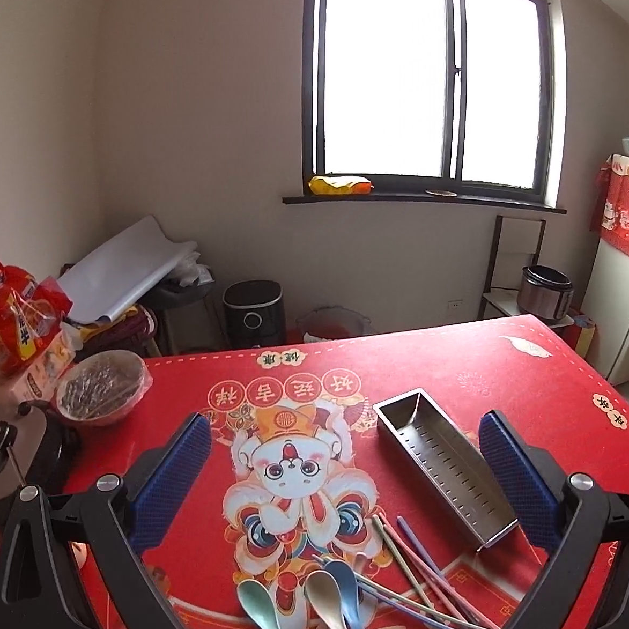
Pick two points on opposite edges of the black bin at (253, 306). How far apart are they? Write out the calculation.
Physical size ≈ 22.4 cm
Edge pixels: (225, 317), (284, 310)
Size in the image = √((284 - 225)² + (317 - 310)²) = 59 px
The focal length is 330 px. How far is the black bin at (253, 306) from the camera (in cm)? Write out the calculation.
Depth = focal length × physical size / size in the image = 330 × 22.4 / 59 = 125.3 cm
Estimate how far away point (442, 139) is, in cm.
135.4
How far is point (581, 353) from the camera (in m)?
1.64
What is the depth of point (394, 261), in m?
1.46
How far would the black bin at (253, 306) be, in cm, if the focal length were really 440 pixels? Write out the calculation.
Depth = focal length × physical size / size in the image = 440 × 22.4 / 59 = 167.1 cm
